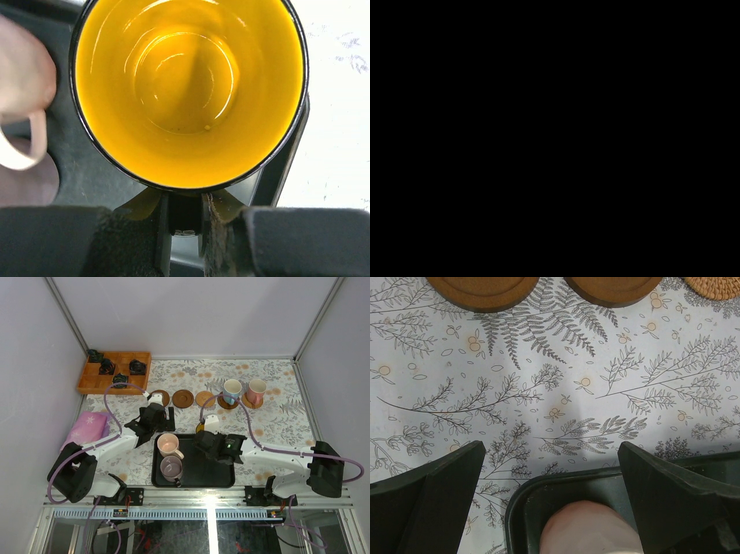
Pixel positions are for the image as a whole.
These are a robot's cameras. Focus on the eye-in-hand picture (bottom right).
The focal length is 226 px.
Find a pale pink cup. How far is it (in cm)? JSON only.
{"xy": [587, 528], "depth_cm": 15.8}
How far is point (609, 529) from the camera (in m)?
0.154
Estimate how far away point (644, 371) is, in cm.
22.3
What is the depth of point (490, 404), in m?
0.203
